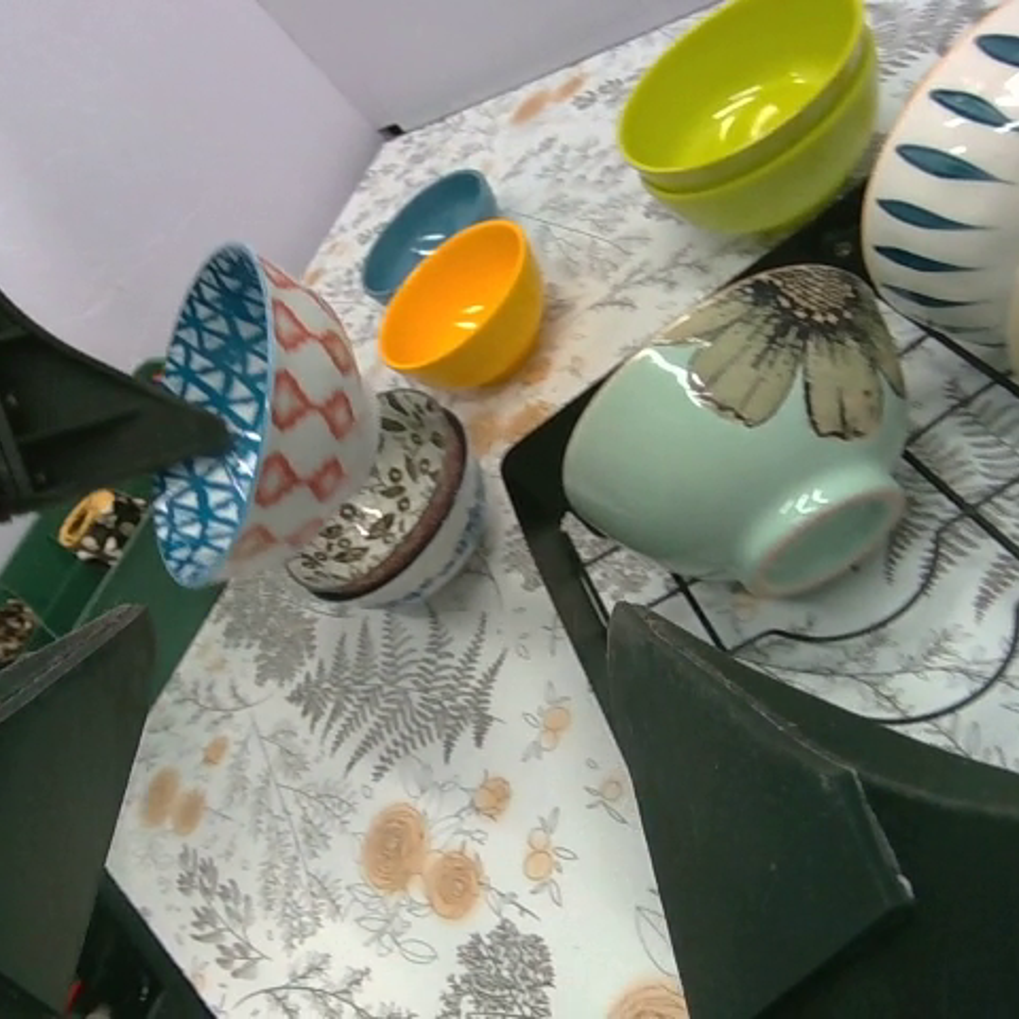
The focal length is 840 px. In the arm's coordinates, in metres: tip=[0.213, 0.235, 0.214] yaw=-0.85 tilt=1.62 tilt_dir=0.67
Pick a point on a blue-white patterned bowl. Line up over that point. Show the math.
Blue-white patterned bowl: pixel (304, 404)
Going straight down, the gripper lands at: (809, 913)
Offset right in the picture ≈ -0.039 m
Offset up in the picture ≈ 0.104 m
Picture right, in the arm's axes = (cos(yaw), sin(yaw)) = (cos(-0.85), sin(-0.85)) = (0.660, -0.751)
Picture up, in the arm's axes = (-sin(yaw), cos(yaw)) = (0.751, 0.660)
Move = offset right × picture right + offset up × picture up = -0.039 × (0.660, -0.751) + 0.104 × (0.751, 0.660) = (0.052, 0.098) m
Target = tip + move = (0.213, 0.235) + (0.052, 0.098) = (0.265, 0.333) m
Distance to move = √(0.052² + 0.098²) = 0.111 m
Lined up already (within 0.02 m)? 0.111 ≥ 0.02, so no
